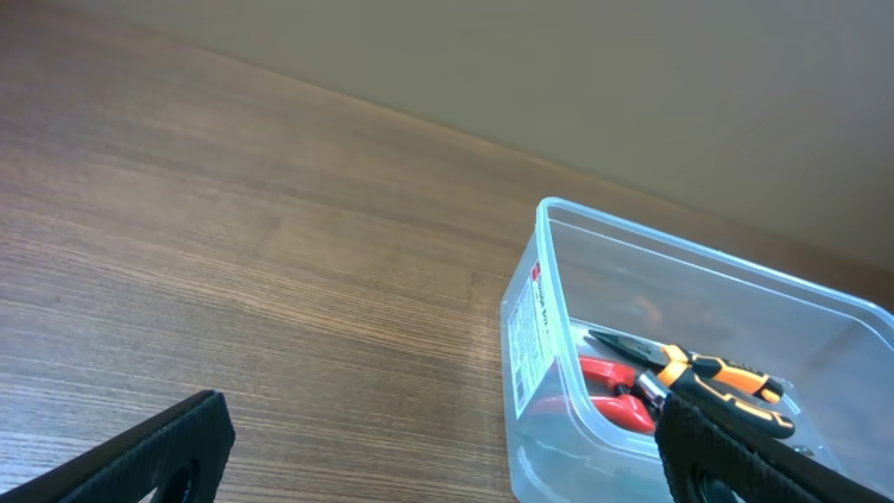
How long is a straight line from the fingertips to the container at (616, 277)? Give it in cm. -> 29.5
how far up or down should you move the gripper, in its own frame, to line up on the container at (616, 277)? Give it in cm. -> down: 10.3
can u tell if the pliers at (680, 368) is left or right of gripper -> right
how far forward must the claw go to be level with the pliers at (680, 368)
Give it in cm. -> 20.8
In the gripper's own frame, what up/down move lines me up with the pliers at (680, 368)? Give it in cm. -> down: 16.5
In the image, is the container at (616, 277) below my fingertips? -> no
